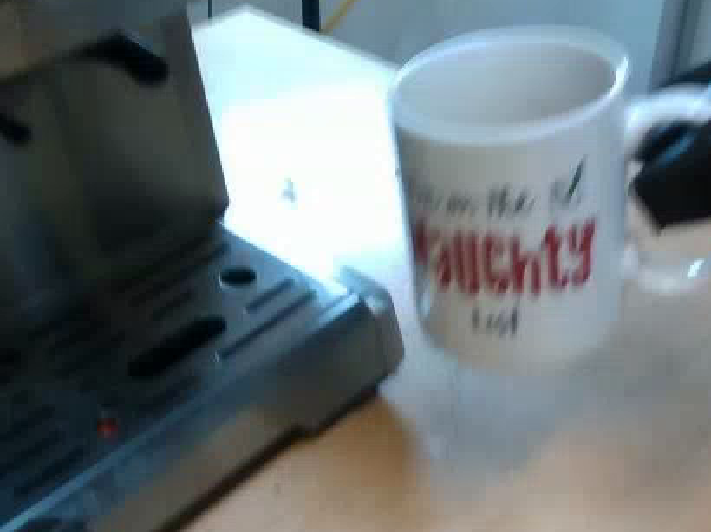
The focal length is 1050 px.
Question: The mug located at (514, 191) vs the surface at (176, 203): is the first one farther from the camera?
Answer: No

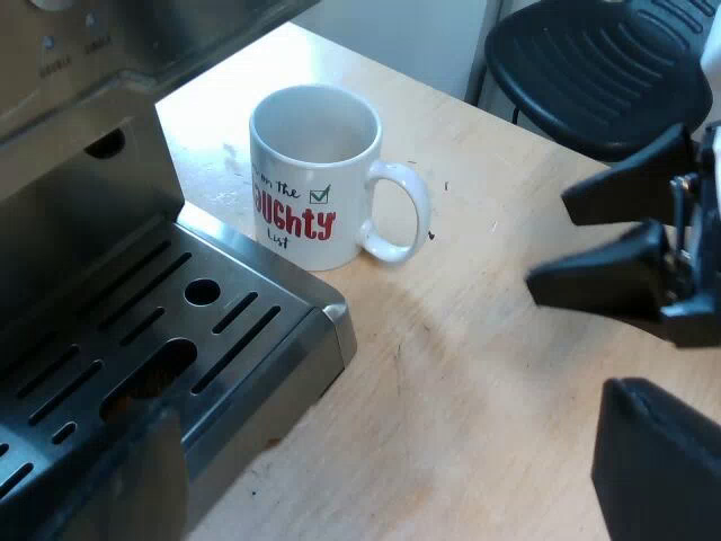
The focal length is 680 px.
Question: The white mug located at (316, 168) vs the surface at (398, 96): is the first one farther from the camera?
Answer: No

